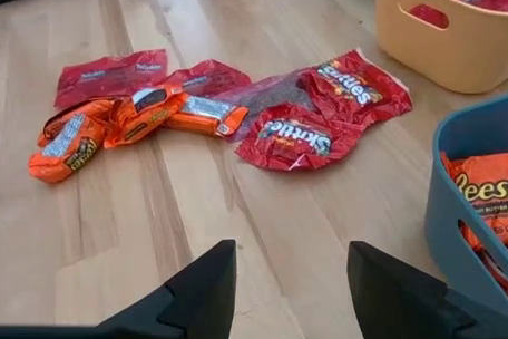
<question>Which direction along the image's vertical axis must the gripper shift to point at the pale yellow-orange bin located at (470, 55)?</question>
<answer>Up.</answer>
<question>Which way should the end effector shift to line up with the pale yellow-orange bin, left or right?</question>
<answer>Right.</answer>
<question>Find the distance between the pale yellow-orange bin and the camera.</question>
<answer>10.4 inches.</answer>
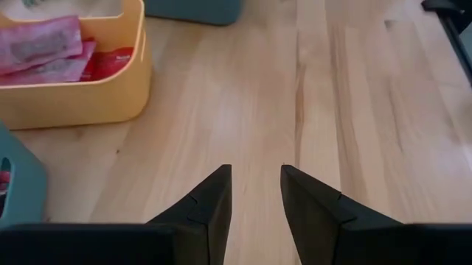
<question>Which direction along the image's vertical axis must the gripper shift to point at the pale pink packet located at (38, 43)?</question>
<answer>Up.</answer>
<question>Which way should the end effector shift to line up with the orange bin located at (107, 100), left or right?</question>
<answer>Left.</answer>
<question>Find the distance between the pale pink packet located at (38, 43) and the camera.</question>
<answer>11.0 inches.</answer>
